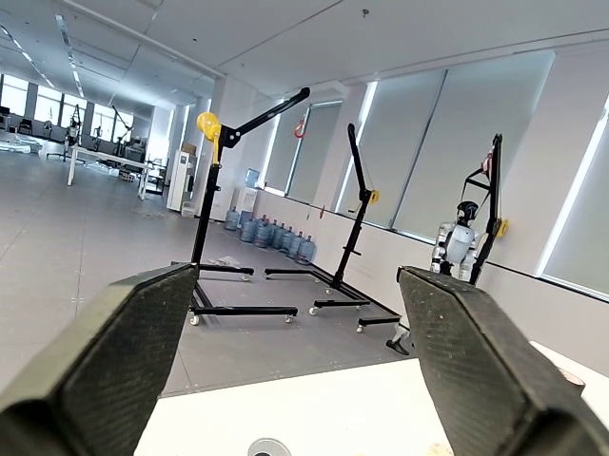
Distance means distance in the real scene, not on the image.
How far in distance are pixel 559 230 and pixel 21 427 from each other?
2.827 metres

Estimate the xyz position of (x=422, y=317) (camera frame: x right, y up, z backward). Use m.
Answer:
(0.034, -0.020, -0.083)

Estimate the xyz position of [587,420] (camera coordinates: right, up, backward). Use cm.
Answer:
(4.8, -2.9, -4.7)

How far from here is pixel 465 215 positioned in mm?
1975

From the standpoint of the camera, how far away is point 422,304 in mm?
84

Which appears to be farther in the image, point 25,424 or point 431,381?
point 431,381

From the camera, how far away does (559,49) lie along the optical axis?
2.177 metres

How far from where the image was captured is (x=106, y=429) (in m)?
0.061

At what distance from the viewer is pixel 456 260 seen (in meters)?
1.990

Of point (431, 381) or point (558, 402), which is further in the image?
point (431, 381)

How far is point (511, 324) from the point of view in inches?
2.44

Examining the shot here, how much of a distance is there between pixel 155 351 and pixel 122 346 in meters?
0.014

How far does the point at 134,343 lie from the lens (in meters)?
0.067

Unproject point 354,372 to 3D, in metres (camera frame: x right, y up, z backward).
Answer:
(0.105, -0.262, -0.610)

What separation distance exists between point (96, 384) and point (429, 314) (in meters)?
0.079

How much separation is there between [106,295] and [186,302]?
31 millimetres

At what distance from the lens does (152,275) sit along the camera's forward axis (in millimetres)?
77

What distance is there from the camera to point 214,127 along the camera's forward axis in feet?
6.425

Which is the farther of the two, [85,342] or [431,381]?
[431,381]

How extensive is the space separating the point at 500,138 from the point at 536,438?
2295 mm
